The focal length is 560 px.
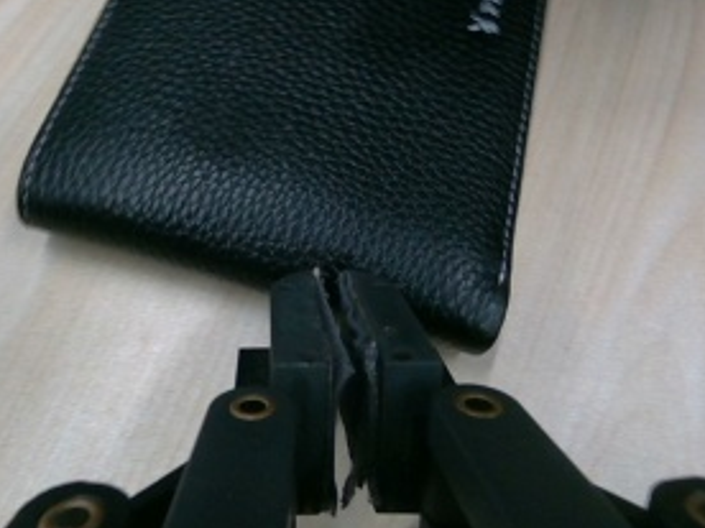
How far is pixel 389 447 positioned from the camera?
2.85 inches

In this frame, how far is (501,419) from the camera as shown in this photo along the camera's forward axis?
0.07 m

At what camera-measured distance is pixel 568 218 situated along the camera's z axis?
0.439 feet

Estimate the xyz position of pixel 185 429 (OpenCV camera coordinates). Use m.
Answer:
(-0.034, 0.034, 0.109)

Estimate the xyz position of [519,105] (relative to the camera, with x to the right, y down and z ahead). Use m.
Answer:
(0.037, -0.035, 0.130)

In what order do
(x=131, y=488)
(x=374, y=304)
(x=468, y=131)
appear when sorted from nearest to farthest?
(x=374, y=304), (x=131, y=488), (x=468, y=131)

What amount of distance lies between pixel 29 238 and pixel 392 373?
93mm

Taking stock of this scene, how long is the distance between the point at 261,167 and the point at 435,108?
0.04m

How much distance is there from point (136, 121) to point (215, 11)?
34mm

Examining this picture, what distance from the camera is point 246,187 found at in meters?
0.11

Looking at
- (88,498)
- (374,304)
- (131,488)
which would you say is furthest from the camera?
(131,488)

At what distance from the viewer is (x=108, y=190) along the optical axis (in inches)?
4.28

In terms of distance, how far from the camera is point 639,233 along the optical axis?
0.13 metres

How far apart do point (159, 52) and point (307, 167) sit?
0.04m

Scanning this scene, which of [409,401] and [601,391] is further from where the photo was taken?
[601,391]

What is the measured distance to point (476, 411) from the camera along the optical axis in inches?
2.76

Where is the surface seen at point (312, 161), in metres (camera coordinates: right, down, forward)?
(-0.009, -0.021, 0.116)

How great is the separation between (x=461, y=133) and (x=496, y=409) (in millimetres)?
71

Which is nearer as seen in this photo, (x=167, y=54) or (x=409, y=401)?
(x=409, y=401)

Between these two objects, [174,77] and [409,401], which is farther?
[174,77]

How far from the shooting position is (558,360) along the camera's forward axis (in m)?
0.12

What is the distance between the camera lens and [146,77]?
11.8cm

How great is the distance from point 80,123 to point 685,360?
0.453 feet
